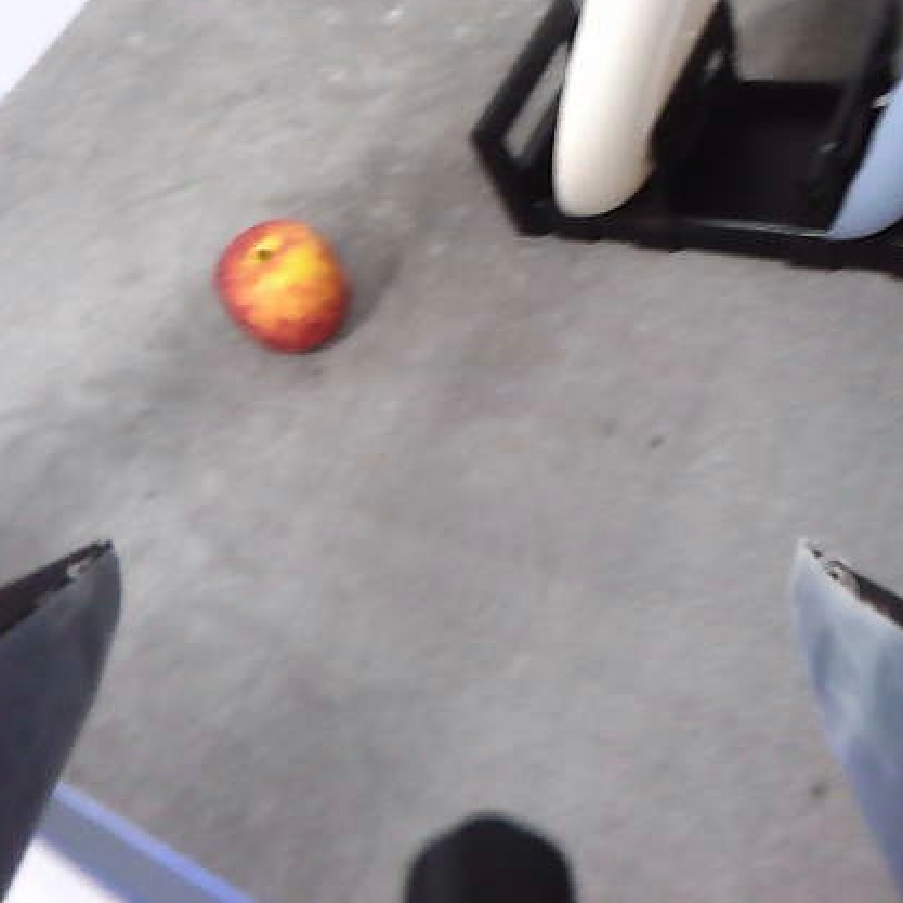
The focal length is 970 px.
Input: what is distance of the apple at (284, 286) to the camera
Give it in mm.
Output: approx. 542mm
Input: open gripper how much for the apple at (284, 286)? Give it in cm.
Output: approx. 6.8cm
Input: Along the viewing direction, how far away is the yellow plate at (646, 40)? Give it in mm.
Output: approx. 409mm
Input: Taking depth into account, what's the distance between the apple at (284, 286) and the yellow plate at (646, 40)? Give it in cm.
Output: approx. 24.0cm
